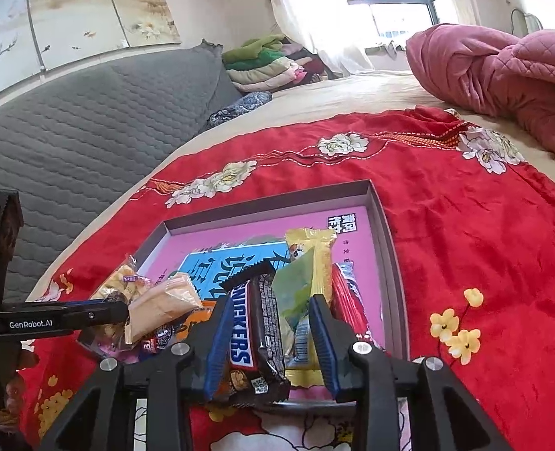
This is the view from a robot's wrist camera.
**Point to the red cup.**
Can't see any red cup.

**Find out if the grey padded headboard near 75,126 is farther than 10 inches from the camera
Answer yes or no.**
Yes.

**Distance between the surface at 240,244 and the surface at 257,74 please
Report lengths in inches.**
Around 68.6 inches.

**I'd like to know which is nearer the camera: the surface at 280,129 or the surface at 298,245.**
The surface at 298,245.

